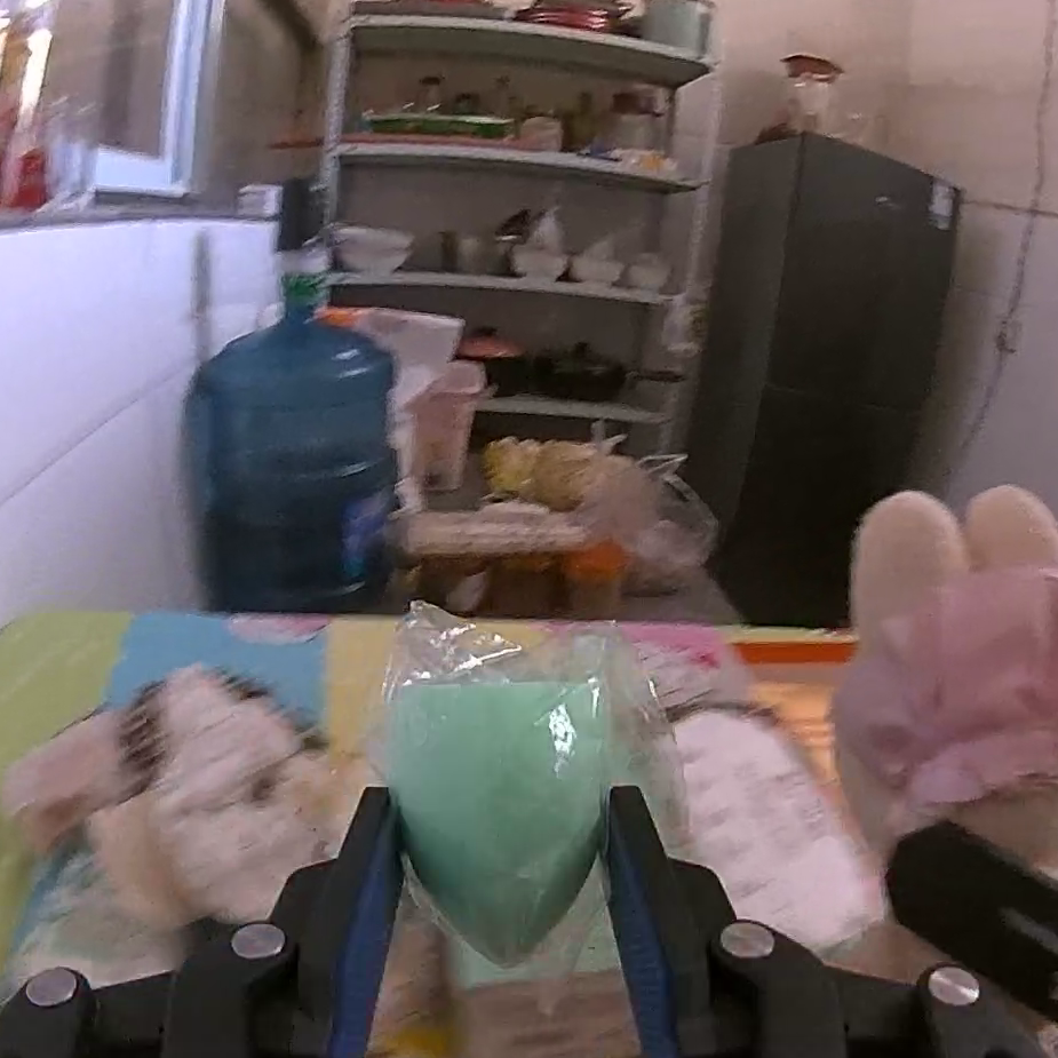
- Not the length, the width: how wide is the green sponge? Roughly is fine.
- 3cm
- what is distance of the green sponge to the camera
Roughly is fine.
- 11cm
